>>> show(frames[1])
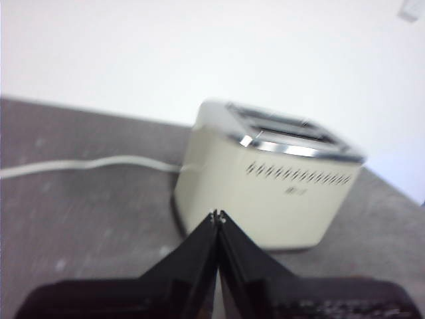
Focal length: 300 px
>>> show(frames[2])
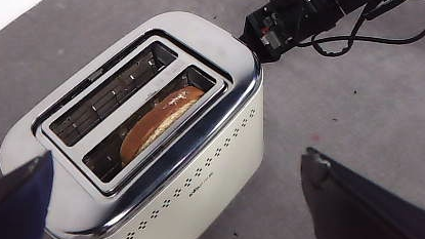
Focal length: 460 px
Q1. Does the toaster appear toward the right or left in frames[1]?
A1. right

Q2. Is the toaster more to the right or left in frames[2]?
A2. left

